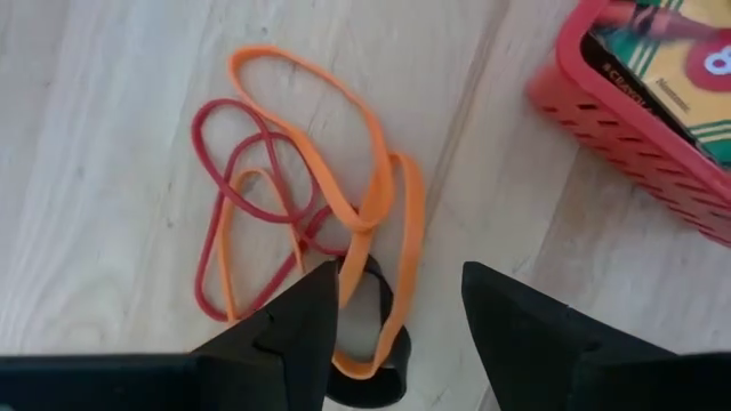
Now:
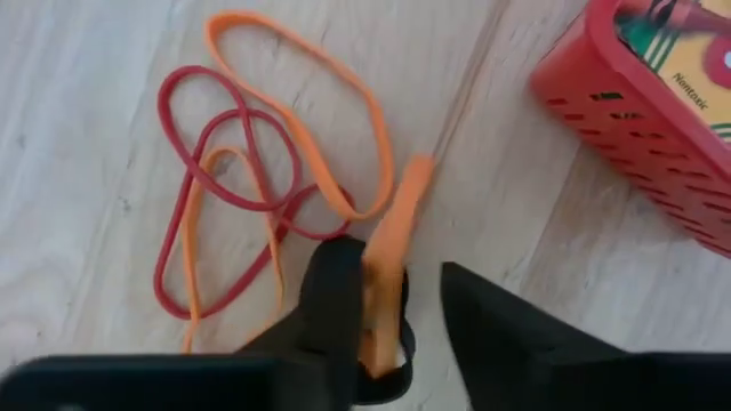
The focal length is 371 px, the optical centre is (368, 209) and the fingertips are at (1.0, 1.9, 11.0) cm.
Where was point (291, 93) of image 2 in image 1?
[307, 114]
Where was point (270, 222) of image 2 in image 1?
[293, 232]
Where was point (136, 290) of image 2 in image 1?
[180, 297]
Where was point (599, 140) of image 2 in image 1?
[594, 143]
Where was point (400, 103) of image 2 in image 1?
[405, 118]
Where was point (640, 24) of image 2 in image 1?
[623, 34]
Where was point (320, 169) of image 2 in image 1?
[329, 184]
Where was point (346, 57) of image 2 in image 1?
[354, 78]
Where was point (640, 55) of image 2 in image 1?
[623, 64]
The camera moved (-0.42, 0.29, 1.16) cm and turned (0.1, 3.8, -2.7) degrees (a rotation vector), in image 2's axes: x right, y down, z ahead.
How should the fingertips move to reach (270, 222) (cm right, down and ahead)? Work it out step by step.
In image 1: (293, 232)
Lens distortion: small
With the camera's turn undone = (293, 232) rotated by (-0.1, -3.8, 2.7) degrees = (266, 229)
Parallax in y = 229 - 222 = 7 px, too small to triangulate
Depth ~ 12.0 cm
Right of the camera = (x - centre x) * depth / focal length = (270 - 368) * 12.0 / 371 = -3.2 cm
Down from the camera = (y - centre y) * depth / focal length = (222 - 209) * 12.0 / 371 = 0.4 cm
Offset = (right, down, depth) - fingertips = (-3.2, 0.4, 12.0) - (1.0, 1.9, 11.0) = (-4.2, -1.5, 1.0) cm
Between the fingers? maybe
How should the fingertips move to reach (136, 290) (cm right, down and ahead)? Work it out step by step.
In image 1: (180, 297)
Lens distortion: small
With the camera's turn undone = (180, 297) rotated by (-0.1, -3.8, 2.7) degrees = (144, 291)
Parallax in x = 144 - 136 = 8 px, too small to triangulate
Depth ~ 11.9 cm
Right of the camera = (x - centre x) * depth / focal length = (136 - 368) * 11.9 / 371 = -7.4 cm
Down from the camera = (y - centre y) * depth / focal length = (290 - 209) * 11.9 / 371 = 2.6 cm
Offset = (right, down, depth) - fingertips = (-7.4, 2.6, 11.9) - (1.0, 1.9, 11.0) = (-8.4, 0.7, 0.9) cm
Between the fingers? no
